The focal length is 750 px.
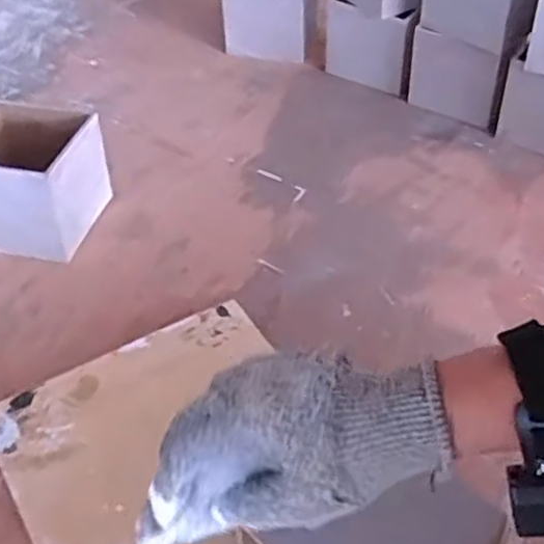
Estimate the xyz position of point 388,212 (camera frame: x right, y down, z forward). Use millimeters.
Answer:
(127, -66, 798)

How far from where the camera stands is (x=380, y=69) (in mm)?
957

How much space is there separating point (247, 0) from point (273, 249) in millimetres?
403

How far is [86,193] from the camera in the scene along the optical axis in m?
0.775

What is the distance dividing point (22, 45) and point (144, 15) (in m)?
0.185

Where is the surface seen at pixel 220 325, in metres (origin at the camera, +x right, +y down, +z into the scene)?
(-0.045, 0.045, 0.684)

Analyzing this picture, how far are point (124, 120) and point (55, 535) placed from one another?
1.785 feet

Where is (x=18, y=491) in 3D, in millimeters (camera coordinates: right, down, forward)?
(-183, 156, 574)

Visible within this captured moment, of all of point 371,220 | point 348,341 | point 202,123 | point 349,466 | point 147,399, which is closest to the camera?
point 349,466

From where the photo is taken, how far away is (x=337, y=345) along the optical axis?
2.248 ft

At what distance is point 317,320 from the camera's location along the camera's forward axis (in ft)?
2.309

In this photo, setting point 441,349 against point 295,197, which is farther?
point 295,197

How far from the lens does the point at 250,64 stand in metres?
1.022

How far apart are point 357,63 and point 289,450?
71.4 cm

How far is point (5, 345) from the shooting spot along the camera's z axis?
0.683 m

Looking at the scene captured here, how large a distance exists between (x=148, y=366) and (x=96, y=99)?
0.466m

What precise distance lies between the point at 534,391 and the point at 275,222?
483 millimetres

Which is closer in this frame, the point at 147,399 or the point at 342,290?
the point at 147,399

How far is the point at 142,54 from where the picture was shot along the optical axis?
3.457ft

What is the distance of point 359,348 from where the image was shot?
0.679 meters

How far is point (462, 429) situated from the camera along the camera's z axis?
37.7cm

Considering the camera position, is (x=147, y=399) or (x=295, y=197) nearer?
(x=147, y=399)

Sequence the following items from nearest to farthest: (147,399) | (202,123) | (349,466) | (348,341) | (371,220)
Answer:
(349,466) → (147,399) → (348,341) → (371,220) → (202,123)
